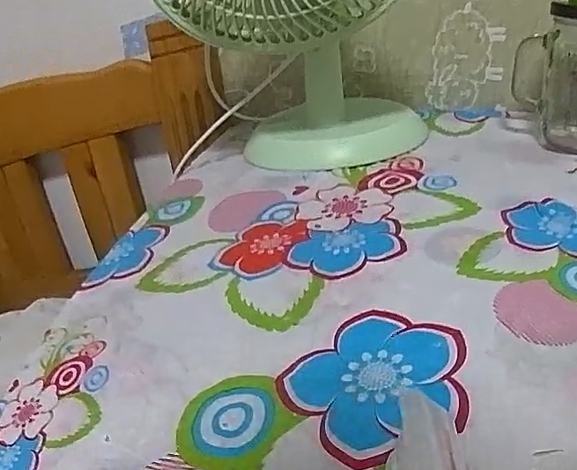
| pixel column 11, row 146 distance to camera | 0.702 meters |
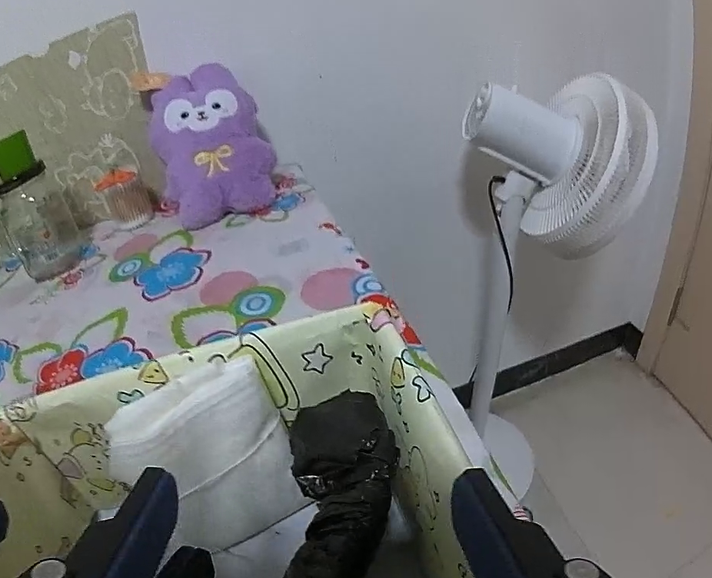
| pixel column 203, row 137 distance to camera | 0.519 meters |
